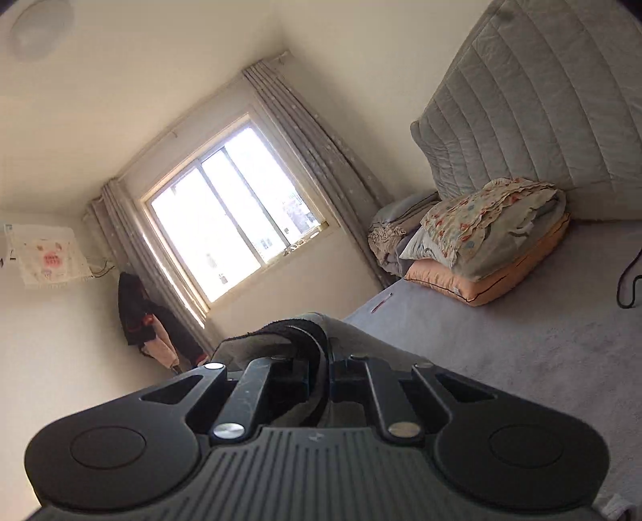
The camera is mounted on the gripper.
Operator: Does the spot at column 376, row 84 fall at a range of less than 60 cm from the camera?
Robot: no
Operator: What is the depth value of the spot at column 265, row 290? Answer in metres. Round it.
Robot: 2.62 m
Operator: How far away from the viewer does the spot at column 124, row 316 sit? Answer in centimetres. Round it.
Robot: 223 cm
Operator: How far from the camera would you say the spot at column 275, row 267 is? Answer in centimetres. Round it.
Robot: 261 cm
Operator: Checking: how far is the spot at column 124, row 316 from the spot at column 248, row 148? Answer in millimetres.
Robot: 1927 mm
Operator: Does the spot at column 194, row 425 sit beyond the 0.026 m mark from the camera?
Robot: yes
